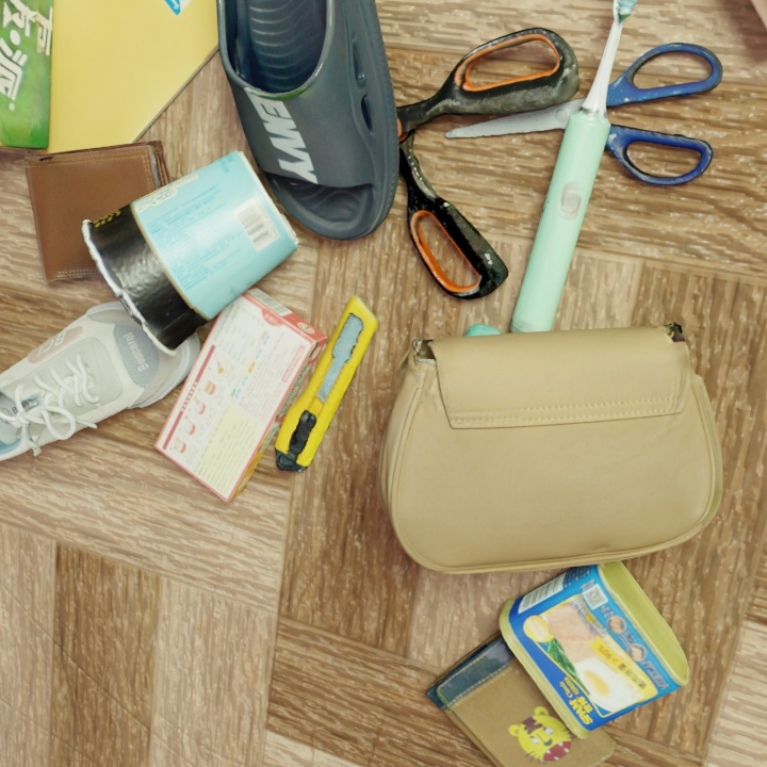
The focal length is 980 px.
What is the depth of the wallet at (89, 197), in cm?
74.6
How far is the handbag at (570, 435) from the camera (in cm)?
60.0
